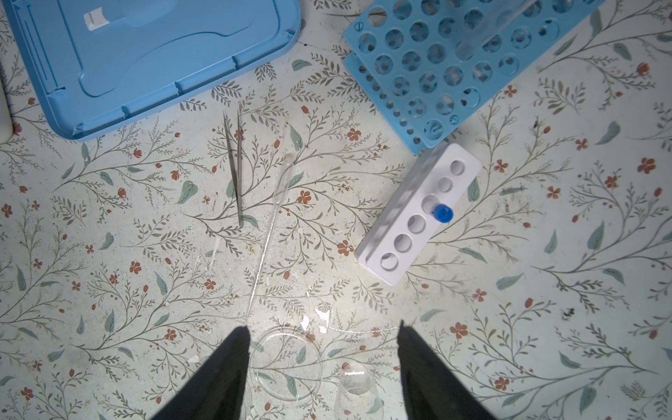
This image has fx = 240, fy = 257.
Suppose the lens faces south horizontally: is the blue rack at [454, 65] more to the west or east of the image centre?
west
Would tapping the blue rack at [454, 65] from the right move it closer to the middle of the image?
yes
